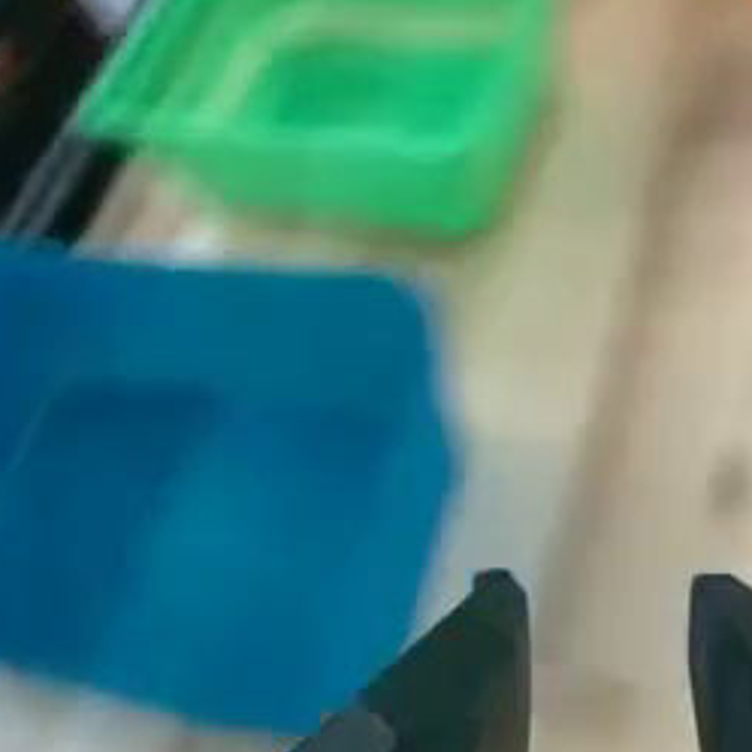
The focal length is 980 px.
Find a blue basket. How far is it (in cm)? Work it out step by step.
Location: (113, 496)
Edges: (64, 677), (152, 267)
Size in the image = sqrt((152 - 64)**2 + (677 - 267)**2) = 419 px
Actual size ~ 13.2 cm
Depth = focal length * actual size / size in the image = 980 * 13.2 / 419 = 30.9 cm
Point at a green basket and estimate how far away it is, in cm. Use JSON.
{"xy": [321, 73], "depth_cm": 40.9}
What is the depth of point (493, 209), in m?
0.353
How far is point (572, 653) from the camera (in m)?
0.279
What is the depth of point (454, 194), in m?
0.325
